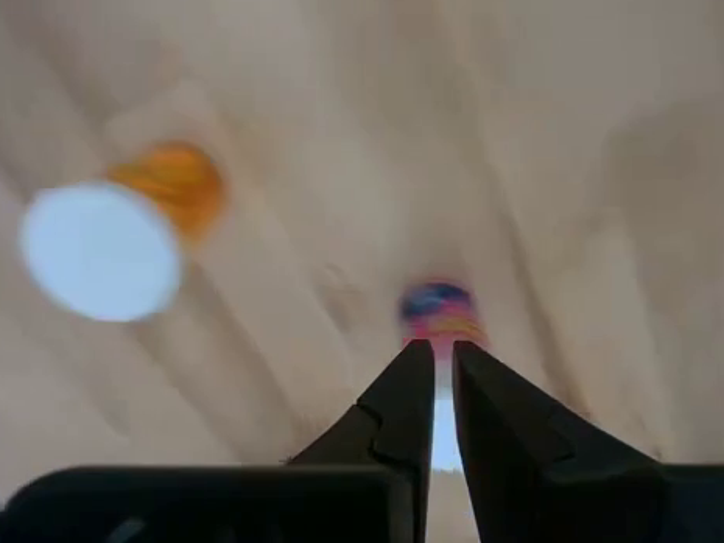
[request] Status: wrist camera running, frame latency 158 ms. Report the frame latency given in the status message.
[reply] 158 ms
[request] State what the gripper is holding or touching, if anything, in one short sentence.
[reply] The gripper doesn't clearly appear to be holding anything.
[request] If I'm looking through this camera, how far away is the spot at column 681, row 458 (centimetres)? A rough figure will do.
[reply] Its depth is about 28 cm.
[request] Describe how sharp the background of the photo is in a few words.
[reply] Blurry and out of focus
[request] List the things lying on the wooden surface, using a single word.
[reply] bottles
